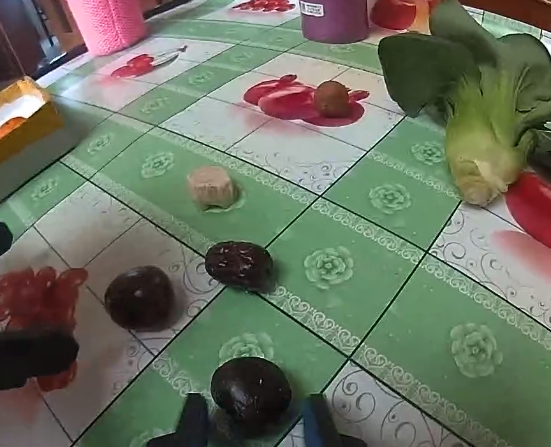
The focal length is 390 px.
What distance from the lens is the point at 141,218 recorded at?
7.71 inches

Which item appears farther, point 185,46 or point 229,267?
point 185,46

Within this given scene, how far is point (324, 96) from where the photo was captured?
23.0 cm

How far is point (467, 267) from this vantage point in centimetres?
15.4

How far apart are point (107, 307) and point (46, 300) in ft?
0.16

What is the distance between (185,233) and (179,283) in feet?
0.10

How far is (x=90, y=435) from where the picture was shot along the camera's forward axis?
119 mm

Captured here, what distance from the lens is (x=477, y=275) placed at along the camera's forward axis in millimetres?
150

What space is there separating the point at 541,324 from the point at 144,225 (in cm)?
19.0

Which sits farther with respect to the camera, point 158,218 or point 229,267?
point 158,218

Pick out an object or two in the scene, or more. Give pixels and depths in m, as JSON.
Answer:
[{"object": "dark round fruit", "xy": [251, 389], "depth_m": 0.111}]

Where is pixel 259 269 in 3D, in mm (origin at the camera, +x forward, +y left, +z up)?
(145, 6, -17)

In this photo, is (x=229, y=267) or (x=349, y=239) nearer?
(x=229, y=267)

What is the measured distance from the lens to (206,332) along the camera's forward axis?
0.14 meters

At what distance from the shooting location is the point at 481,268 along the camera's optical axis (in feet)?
0.50

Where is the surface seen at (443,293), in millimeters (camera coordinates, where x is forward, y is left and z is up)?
(147, -68, -26)

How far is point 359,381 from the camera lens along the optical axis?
12.6 cm

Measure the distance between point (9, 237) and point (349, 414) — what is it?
7.03 inches
